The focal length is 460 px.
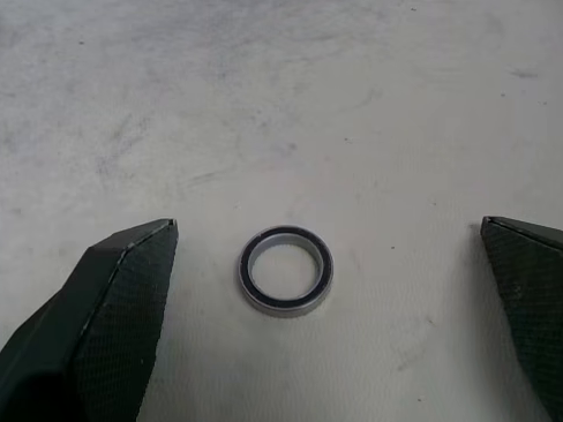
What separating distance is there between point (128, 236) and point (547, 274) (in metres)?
0.074

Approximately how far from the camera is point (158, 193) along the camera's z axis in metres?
0.120

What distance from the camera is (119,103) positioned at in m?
0.141

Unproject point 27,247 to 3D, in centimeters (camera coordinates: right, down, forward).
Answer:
(-6.2, 0.9, 11.1)

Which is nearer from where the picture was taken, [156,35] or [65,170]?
[65,170]

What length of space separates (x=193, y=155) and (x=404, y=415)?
0.083 metres

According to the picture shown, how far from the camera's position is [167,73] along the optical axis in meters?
0.149

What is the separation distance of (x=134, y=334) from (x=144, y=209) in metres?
0.047

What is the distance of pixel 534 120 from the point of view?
13.0cm

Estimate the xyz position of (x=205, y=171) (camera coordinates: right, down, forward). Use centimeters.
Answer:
(-2.0, -1.1, 12.4)

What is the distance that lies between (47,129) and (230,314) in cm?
8.3

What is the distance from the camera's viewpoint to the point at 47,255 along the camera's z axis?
11.0 cm

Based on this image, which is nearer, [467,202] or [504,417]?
[504,417]

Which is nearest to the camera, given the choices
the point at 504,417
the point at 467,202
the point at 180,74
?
the point at 504,417

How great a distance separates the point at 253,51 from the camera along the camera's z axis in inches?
6.10

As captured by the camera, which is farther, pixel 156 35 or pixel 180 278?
pixel 156 35

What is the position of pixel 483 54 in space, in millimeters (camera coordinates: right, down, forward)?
(68, -52, 150)

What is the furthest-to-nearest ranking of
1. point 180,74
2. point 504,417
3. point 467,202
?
1. point 180,74
2. point 467,202
3. point 504,417

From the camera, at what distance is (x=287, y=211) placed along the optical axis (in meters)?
0.115

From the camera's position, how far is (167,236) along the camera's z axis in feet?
0.329

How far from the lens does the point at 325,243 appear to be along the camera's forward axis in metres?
0.109

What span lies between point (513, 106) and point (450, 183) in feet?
0.127

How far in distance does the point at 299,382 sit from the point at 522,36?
139mm
